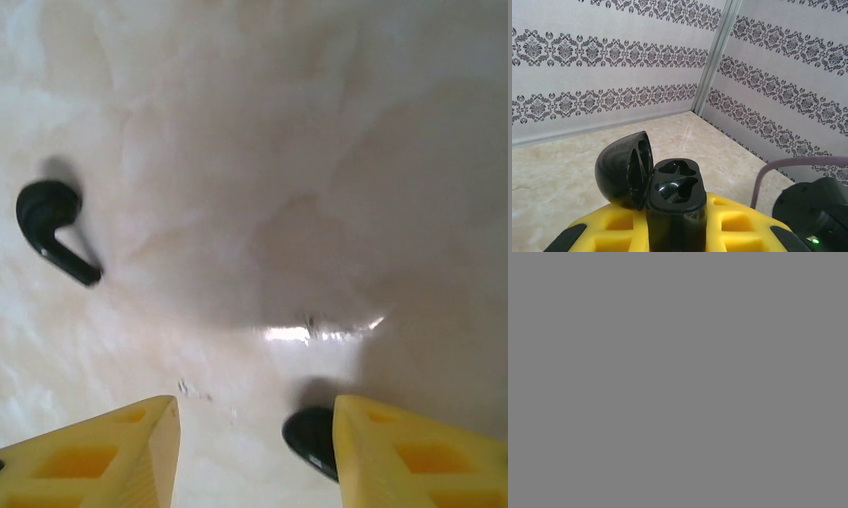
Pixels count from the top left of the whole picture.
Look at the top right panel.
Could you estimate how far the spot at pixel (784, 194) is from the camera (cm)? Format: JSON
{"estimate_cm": 22.0}

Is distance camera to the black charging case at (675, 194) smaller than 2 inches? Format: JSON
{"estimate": false}

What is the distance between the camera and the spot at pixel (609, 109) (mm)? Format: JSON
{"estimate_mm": 606}

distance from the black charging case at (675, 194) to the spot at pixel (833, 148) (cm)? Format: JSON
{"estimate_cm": 66.7}

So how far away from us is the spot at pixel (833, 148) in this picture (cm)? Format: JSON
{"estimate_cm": 57.6}

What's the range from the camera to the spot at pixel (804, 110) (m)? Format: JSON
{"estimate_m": 0.609}

